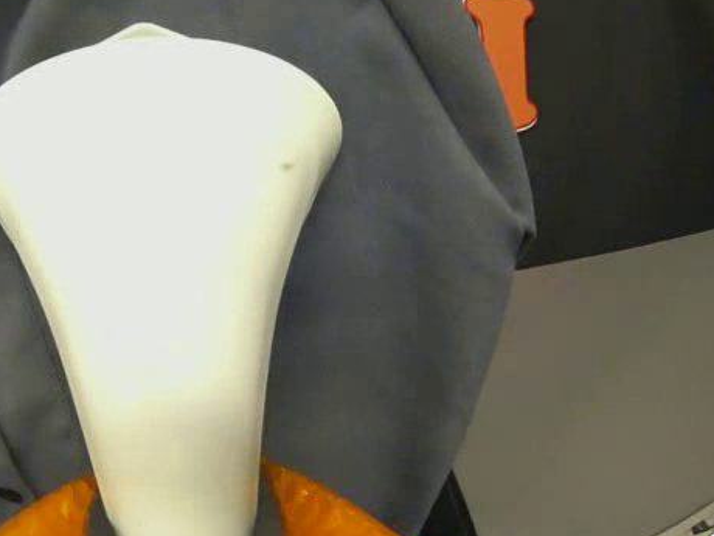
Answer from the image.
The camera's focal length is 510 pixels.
Which is closer to the camera if you compare the surface at (371, 291) and the garment steamer near (154, 303)?
the garment steamer near (154, 303)
Which is closer to the camera if you compare the surface at (67, 0) and the surface at (615, 193)?
the surface at (67, 0)
Which is closer to the camera if you compare the surface at (131, 331) and the surface at (336, 229)?
the surface at (131, 331)
Which is closer to the camera if you compare the surface at (337, 440) and the surface at (219, 355)?
the surface at (219, 355)
Please estimate how far the surface at (615, 193) lies from the garment steamer near (154, 303).
about 129.7 cm
Let me check the distance from the surface at (131, 331) to the surface at (337, 440).
about 15.4 cm
